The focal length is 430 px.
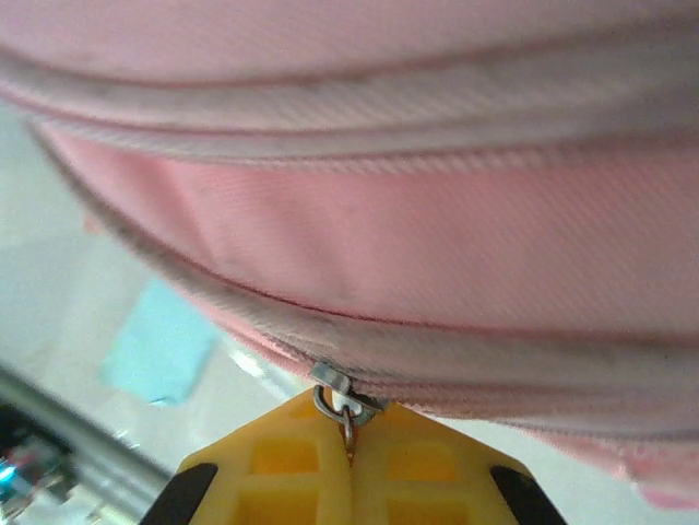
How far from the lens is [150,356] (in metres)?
0.267

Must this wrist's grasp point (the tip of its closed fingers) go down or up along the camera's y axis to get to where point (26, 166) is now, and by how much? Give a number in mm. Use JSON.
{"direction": "up", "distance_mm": 92}

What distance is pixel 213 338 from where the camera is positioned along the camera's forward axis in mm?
239

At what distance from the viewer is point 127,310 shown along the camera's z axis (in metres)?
0.264

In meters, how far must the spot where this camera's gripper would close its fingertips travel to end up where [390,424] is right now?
0.020

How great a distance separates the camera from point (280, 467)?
72mm

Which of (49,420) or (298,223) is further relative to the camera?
(49,420)

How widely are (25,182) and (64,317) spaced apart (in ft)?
0.308

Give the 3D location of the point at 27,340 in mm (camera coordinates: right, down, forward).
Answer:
(-246, 60, 327)

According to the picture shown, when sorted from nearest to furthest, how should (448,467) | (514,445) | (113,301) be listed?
(448,467), (514,445), (113,301)

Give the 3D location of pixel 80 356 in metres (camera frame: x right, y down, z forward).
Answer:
(-0.191, 0.067, 0.304)

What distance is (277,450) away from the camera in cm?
7.2

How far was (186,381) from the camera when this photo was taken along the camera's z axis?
26.0 cm

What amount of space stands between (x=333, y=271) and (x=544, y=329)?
0.037 metres

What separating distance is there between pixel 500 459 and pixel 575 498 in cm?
15.3

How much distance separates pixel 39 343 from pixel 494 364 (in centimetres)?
36.1

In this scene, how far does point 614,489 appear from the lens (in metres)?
0.172

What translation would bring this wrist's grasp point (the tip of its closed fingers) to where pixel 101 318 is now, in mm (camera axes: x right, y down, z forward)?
(-162, 3, 185)

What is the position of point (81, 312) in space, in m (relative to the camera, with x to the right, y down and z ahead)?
(-0.179, 0.033, 0.286)

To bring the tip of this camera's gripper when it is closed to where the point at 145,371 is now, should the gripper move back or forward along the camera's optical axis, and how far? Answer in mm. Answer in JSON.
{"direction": "forward", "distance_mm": 181}

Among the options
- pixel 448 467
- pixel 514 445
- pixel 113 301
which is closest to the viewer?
pixel 448 467

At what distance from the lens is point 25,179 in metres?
0.265

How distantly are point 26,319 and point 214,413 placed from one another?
0.175 meters

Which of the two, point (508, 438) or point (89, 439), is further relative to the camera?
point (89, 439)

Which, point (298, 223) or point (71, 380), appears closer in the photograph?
point (298, 223)

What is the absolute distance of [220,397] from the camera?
0.835 feet
